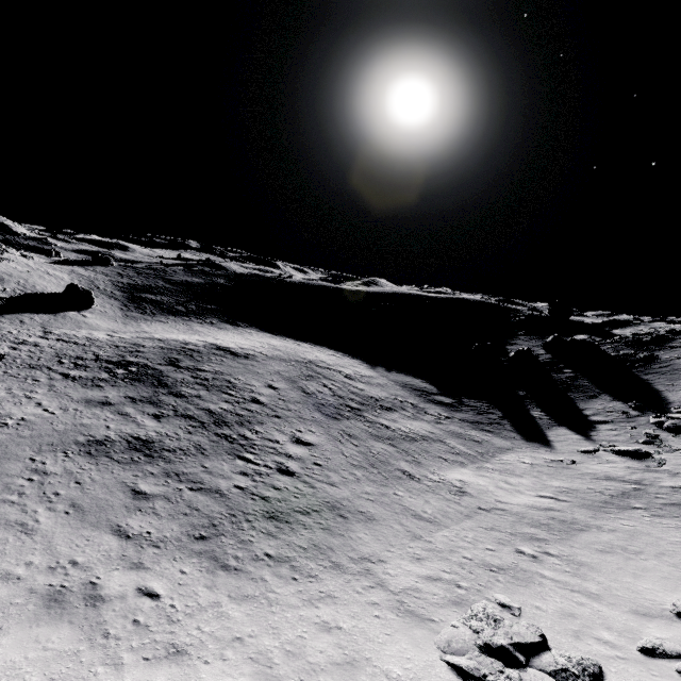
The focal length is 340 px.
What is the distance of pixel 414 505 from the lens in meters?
15.9

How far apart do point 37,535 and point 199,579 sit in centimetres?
536

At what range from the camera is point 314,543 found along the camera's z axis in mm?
12523

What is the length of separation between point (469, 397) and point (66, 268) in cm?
5940

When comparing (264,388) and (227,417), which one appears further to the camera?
(264,388)

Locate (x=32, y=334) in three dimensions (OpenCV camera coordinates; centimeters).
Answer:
(-2642, -50, 2920)

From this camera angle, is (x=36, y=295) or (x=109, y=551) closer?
(x=109, y=551)

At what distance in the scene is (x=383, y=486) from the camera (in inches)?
674

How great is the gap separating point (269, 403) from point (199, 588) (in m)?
14.2

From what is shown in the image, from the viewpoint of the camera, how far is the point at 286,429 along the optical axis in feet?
68.6

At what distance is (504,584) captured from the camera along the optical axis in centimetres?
1123

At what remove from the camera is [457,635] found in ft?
29.5

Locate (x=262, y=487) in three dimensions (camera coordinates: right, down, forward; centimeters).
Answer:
(-350, 659, 1523)

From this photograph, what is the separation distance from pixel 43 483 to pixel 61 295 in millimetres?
35160

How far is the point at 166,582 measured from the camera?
32.4 feet

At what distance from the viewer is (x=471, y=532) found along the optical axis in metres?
14.3

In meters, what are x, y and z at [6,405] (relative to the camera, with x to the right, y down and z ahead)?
(-17.34, 3.40, 17.70)

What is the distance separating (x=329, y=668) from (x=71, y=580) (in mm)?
7359

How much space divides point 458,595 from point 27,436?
19.0 metres

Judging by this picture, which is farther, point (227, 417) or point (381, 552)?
point (227, 417)

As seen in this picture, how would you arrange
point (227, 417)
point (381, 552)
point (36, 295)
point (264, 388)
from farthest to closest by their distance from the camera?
1. point (36, 295)
2. point (264, 388)
3. point (227, 417)
4. point (381, 552)

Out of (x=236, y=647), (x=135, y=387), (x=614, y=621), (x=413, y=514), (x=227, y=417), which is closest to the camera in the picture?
(x=236, y=647)

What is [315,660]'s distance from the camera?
8.09 meters
